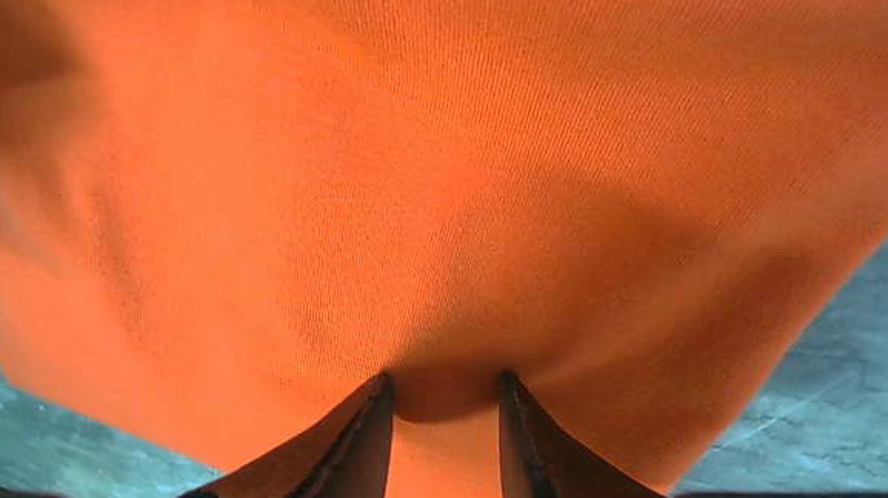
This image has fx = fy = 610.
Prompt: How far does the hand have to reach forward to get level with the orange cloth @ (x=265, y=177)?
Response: About 2.3 centimetres along the axis.

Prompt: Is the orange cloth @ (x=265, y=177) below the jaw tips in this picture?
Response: No.

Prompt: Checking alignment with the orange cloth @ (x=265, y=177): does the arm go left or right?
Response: Left!

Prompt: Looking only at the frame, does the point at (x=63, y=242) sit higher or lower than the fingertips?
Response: In the frame, the point at (x=63, y=242) appears higher than the fingertips.

